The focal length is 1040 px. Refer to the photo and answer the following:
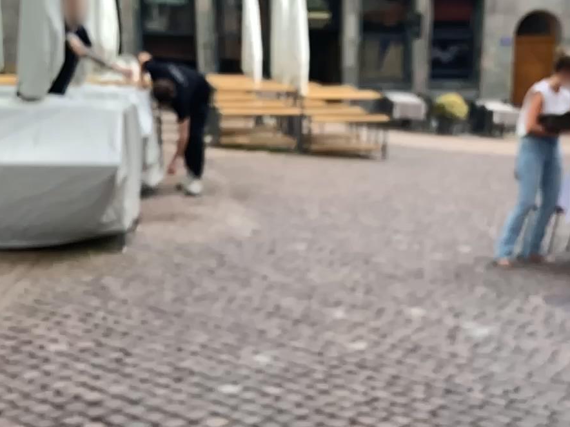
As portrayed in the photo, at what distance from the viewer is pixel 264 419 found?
394 cm

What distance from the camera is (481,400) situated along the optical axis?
4.32m

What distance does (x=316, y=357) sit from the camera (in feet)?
15.8

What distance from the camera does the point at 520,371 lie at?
478 centimetres

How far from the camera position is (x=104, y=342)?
194 inches
